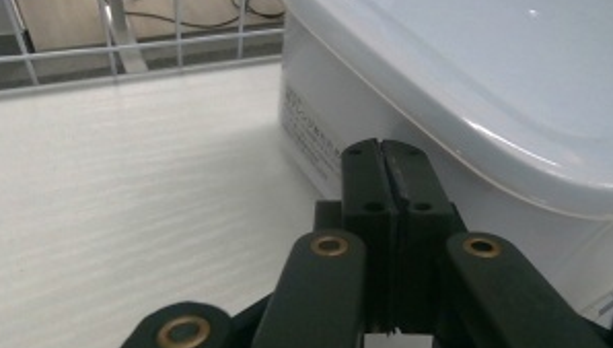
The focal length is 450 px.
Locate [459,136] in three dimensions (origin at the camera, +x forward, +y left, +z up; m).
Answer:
(0.136, -0.048, 0.012)

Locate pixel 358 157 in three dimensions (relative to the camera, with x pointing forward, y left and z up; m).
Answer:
(0.123, -0.015, 0.004)

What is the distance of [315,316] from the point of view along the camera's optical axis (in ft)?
0.199

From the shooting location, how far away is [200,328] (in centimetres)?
6.3

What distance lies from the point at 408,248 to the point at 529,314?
0.030 metres

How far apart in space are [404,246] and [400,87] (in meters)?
0.086

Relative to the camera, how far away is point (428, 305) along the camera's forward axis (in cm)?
8.6

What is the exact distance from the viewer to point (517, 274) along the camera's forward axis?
0.220ft

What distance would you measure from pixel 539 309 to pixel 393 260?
0.032 meters

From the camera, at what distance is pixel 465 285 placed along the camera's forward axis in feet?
0.218

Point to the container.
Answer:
(531,56)

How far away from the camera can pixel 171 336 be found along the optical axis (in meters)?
0.063

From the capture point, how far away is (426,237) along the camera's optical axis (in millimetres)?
85

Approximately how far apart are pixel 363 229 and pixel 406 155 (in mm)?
43

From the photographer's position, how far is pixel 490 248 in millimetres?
75
